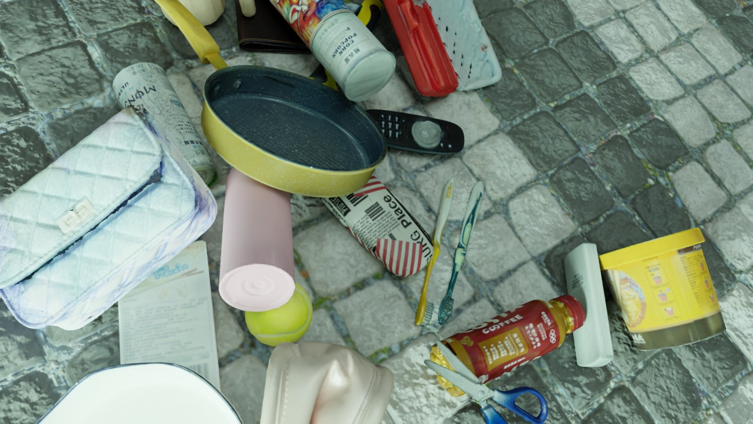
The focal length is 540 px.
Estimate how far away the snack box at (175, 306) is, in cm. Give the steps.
Opposite edges: (202, 241), (218, 389)
Real span ≈ 14.3 cm
Span in the image = √((218 - 202)² + (389 - 241)²) = 149 px
Distance = focal length × real span / span in the image = 540 × 14.3 / 149 = 51.8 cm
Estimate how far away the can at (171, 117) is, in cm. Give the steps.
Opposite edges: (139, 62), (208, 186)
Real span ≈ 15.2 cm
Span in the image = √((208 - 139)² + (186 - 62)²) = 142 px
Distance = focal length × real span / span in the image = 540 × 15.2 / 142 = 57.8 cm
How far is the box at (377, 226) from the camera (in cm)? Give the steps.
Opposite edges: (351, 193), (422, 269)
Real span ≈ 11.7 cm
Span in the image = √((422 - 351)² + (269 - 193)²) = 104 px
Distance = focal length × real span / span in the image = 540 × 11.7 / 104 = 60.8 cm
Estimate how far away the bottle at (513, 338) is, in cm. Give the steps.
Opposite edges: (460, 361), (583, 307)
Real span ≈ 14.3 cm
Span in the image = √((583 - 460)² + (361 - 307)²) = 134 px
Distance = focal length × real span / span in the image = 540 × 14.3 / 134 = 57.6 cm
